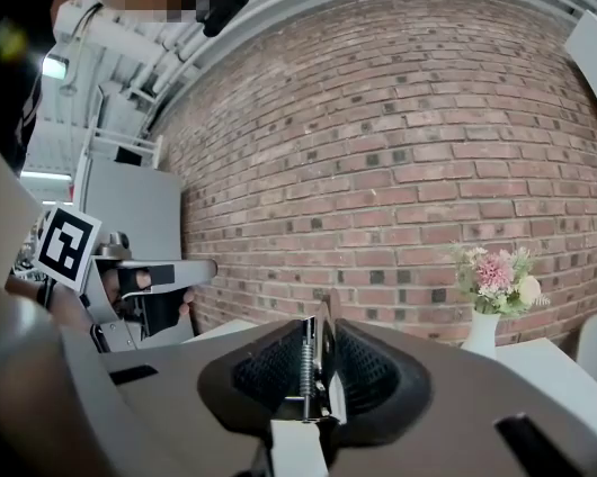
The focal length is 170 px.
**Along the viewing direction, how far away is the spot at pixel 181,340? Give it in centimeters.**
Approximately 84.8 cm.

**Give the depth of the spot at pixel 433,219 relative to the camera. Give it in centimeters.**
Around 39.3 cm.

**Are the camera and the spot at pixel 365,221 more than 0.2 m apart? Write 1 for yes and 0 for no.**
1

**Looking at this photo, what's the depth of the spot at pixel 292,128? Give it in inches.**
Roughly 23.9 in from the viewpoint.

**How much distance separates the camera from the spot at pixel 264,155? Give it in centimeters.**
About 67.7 cm from the camera.

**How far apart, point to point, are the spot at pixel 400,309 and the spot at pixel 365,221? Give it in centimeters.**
About 29.5 cm, straight-line.

